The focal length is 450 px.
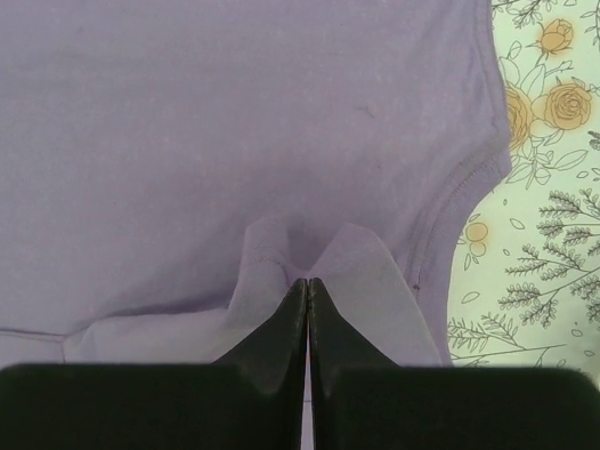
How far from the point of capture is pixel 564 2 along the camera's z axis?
248mm

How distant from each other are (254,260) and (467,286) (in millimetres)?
126

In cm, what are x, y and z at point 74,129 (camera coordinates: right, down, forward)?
(-12.9, -5.5, 26.0)

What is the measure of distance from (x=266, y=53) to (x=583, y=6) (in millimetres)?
181

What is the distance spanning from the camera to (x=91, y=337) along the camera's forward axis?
26.9 cm

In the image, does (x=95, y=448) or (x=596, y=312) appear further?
(x=596, y=312)

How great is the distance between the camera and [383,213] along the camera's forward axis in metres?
0.259

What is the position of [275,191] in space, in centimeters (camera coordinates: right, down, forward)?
(-1.4, -1.9, 26.0)

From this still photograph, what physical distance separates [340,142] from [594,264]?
16.8 centimetres

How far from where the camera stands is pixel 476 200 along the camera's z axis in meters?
0.257

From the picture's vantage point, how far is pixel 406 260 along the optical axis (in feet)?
0.856

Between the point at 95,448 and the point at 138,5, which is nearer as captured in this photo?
the point at 95,448

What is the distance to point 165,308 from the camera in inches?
10.52

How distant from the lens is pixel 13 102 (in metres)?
0.260

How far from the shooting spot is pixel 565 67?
251mm

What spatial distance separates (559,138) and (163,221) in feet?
0.769

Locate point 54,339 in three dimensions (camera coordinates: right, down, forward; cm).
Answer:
(-14.8, 6.9, 27.0)

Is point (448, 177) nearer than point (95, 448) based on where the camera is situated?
No

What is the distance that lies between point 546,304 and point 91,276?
271 mm

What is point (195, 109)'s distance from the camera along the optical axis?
0.845 feet

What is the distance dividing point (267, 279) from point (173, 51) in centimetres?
13.9
